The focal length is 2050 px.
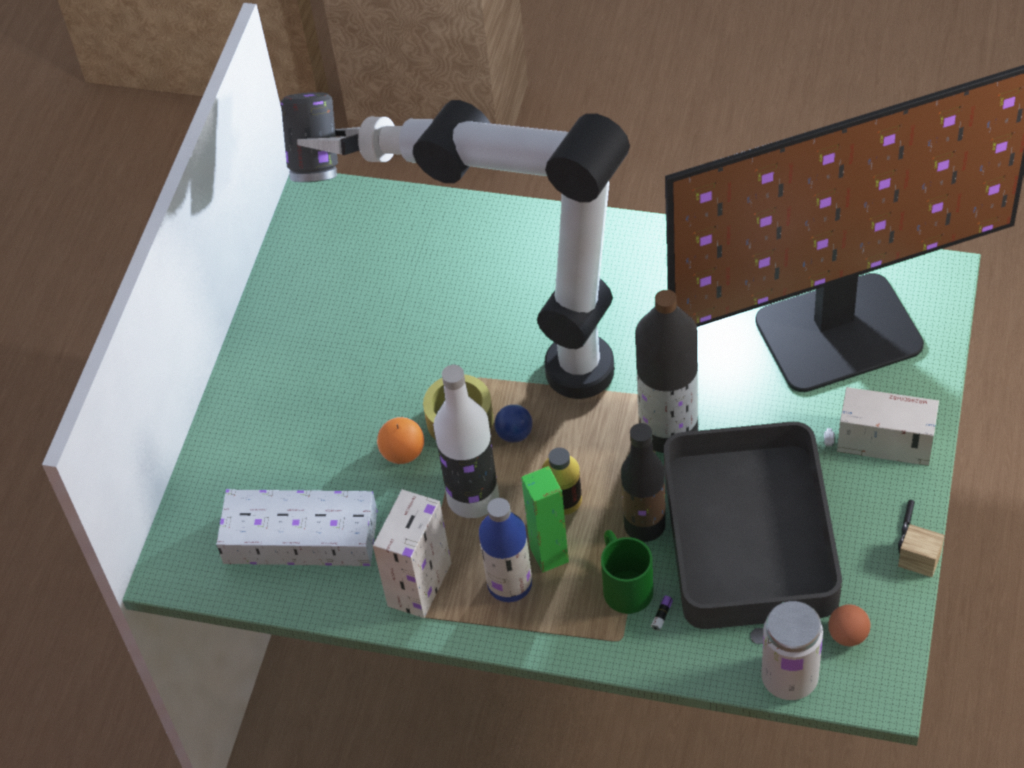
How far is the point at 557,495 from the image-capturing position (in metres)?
2.764

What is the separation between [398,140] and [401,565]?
60.4 cm

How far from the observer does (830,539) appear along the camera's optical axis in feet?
9.300

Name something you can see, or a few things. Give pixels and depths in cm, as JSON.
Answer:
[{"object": "battery", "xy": [662, 613], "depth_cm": 283.5}, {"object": "bin", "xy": [750, 523], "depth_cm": 292.4}]

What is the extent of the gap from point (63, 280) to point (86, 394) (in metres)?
1.555

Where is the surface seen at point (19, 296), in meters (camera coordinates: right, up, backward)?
(-1.007, 0.179, -4.184)

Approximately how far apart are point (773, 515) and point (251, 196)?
971mm

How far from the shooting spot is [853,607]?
9.102ft

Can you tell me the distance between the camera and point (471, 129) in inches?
110.88

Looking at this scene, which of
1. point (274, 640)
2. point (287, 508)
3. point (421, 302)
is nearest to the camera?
point (287, 508)

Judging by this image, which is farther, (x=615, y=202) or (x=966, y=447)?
(x=615, y=202)

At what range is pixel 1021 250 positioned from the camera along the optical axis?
159.82 inches

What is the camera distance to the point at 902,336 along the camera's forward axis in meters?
3.092

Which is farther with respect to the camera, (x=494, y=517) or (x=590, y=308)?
(x=590, y=308)

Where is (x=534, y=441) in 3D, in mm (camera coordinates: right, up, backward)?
(33, -85, -3037)

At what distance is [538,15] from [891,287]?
1.647 metres

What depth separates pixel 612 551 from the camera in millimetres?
2835

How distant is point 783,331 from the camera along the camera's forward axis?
122.60 inches
